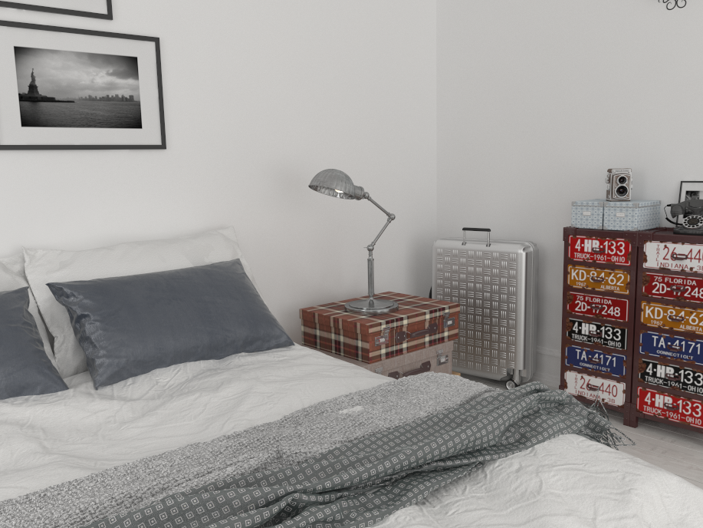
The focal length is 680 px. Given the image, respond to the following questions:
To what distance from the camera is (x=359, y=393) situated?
6.82ft

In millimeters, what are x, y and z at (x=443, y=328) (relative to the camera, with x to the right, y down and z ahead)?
(463, 323, 3429)

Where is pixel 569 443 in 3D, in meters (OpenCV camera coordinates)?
(0.57, 0.47, 1.78)

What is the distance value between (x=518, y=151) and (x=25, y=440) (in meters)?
2.97

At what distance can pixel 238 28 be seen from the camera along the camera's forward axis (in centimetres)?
329

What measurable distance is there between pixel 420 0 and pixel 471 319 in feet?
6.32

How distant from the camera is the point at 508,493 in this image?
1.57 metres

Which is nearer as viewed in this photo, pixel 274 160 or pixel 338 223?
pixel 274 160

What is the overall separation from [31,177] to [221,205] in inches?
35.1

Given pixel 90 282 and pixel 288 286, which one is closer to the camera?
pixel 90 282

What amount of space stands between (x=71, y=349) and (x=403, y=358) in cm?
150

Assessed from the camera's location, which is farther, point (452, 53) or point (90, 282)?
point (452, 53)

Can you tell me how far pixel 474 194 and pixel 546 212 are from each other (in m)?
0.51

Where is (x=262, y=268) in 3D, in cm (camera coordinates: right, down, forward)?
(-46, 3, 351)

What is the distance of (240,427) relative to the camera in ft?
6.26

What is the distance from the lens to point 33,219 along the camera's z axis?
2.73 meters

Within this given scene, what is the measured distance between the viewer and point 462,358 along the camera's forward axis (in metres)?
3.96

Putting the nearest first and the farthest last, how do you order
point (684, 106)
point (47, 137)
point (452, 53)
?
point (47, 137) → point (684, 106) → point (452, 53)

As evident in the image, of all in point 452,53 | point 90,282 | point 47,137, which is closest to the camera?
point 90,282

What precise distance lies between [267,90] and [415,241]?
1383 mm

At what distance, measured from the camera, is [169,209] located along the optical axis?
10.3 feet

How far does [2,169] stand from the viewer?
2.63 metres

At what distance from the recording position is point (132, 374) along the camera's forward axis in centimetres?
234
